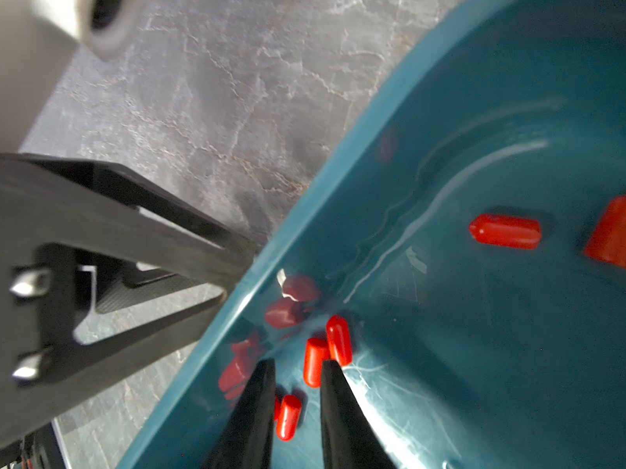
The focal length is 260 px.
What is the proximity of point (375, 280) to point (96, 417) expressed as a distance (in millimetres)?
277

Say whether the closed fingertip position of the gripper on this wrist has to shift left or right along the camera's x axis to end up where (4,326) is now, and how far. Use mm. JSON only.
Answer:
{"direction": "left", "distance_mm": 64}

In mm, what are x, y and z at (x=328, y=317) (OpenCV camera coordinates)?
(7, 35, 120)

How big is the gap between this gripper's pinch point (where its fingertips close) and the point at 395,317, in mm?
46

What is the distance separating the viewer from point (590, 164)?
86mm

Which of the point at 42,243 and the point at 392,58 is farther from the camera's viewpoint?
the point at 392,58

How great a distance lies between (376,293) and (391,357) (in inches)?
0.97

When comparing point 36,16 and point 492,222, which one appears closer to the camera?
point 36,16

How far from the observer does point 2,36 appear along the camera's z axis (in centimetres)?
5.7

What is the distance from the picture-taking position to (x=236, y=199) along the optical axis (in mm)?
152

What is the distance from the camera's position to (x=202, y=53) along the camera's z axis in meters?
0.166

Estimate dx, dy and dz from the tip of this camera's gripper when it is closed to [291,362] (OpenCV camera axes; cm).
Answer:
(-0.4, 1.0, 3.4)

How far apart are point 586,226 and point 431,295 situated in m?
0.049

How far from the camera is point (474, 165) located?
0.098 m

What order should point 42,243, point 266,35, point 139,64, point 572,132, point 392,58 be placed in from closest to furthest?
point 42,243, point 572,132, point 392,58, point 266,35, point 139,64

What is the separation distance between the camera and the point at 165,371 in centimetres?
18.2

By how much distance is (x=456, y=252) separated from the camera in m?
0.103

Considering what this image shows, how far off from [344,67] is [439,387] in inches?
5.25

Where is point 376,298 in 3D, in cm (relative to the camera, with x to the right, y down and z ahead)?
(2.7, 2.5, 11.5)

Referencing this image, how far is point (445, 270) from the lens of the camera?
0.343 feet

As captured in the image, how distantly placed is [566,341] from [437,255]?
0.142 feet

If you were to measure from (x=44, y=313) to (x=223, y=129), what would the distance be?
12.5 cm

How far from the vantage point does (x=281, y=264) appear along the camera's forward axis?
2.80 inches

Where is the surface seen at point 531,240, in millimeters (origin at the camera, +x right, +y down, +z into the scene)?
(69, 2, 89)

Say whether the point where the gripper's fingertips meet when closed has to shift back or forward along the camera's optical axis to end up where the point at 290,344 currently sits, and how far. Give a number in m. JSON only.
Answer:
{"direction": "forward", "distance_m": 0.026}

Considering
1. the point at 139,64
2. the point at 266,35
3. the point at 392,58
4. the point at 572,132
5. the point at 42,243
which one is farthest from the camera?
the point at 139,64

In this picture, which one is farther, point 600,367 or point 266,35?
point 266,35
